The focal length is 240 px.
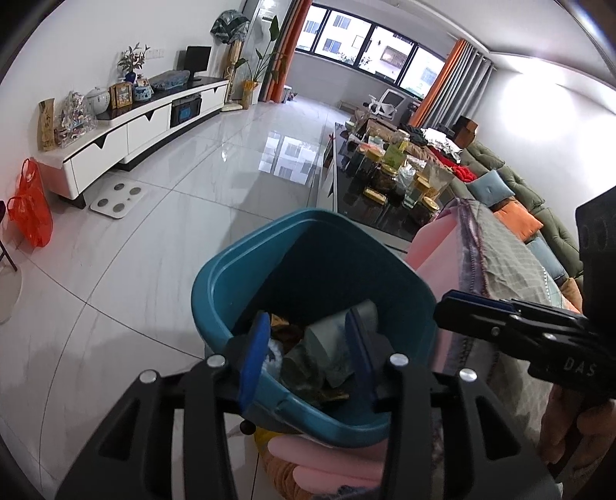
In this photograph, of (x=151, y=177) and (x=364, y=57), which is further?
(x=364, y=57)

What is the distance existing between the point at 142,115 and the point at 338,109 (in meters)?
3.52

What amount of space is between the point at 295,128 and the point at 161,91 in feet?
4.73

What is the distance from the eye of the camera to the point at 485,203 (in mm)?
1603

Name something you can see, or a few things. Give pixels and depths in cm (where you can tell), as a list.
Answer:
- bin (216,269): 16.4 cm
- paper cup (339,331)
- crumpled clear wrapper (308,365)

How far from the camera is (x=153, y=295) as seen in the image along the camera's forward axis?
2.264ft

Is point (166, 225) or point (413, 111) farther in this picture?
point (413, 111)

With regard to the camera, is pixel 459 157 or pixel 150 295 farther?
pixel 459 157

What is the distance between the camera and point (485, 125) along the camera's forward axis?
215.8 cm

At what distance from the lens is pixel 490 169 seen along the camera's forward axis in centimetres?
179.7

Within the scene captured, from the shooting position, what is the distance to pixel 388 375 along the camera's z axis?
7.0 cm

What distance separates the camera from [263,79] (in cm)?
233.5

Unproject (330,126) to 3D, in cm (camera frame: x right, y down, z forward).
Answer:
(27.1, -163.6, 264.2)

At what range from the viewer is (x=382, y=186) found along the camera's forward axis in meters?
0.91

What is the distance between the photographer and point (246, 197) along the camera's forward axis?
1234mm

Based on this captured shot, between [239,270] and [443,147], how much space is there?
2823mm

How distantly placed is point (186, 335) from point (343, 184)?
77.3cm

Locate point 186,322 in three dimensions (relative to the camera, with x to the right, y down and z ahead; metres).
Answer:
(-0.399, 0.215, 0.679)
